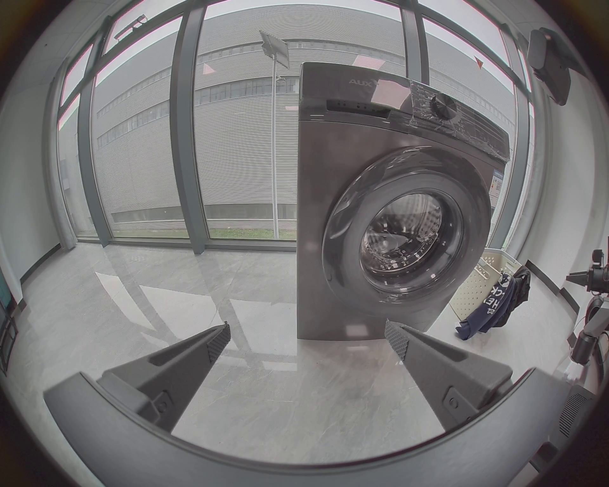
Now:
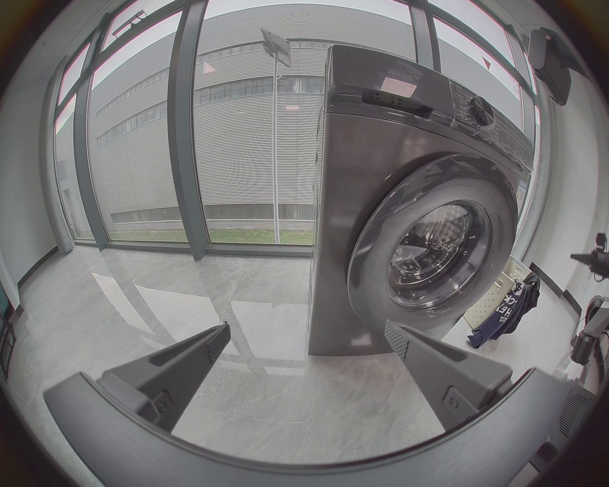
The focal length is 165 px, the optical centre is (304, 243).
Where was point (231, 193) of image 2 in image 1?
[229, 191]
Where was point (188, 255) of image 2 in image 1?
[189, 250]
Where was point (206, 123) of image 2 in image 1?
[206, 125]
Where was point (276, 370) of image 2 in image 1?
[267, 352]
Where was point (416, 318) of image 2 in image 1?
[394, 303]
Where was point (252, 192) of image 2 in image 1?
[249, 190]
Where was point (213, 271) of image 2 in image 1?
[212, 264]
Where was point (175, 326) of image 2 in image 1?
[174, 314]
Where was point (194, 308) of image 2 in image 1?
[193, 297]
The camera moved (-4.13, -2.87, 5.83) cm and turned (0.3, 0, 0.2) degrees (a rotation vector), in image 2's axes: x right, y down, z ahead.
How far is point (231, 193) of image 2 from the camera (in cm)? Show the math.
Same point in image 1: (229, 191)
Lens distortion: small
With the camera's turn undone = (229, 191) rotated by (-0.3, 0, -0.2) degrees = (229, 192)
Shift in x = 229 − 231 = -2 px, too small to triangulate
Estimated depth ≈ 100.8 cm
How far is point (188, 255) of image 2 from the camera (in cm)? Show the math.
Same point in image 1: (189, 250)
Lens distortion: too large to triangulate
Estimated depth ≈ 112.5 cm
